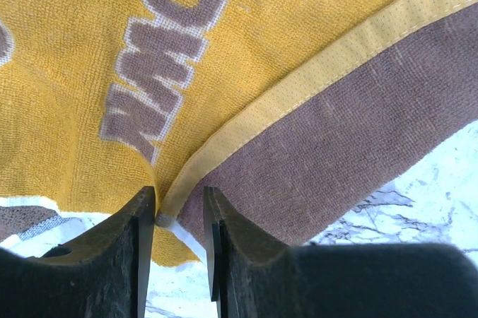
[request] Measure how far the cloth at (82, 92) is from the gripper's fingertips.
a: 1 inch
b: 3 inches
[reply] b: 3 inches
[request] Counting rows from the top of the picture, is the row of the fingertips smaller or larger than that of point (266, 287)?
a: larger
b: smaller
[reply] b: smaller
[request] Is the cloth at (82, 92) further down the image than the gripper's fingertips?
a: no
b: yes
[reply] a: no
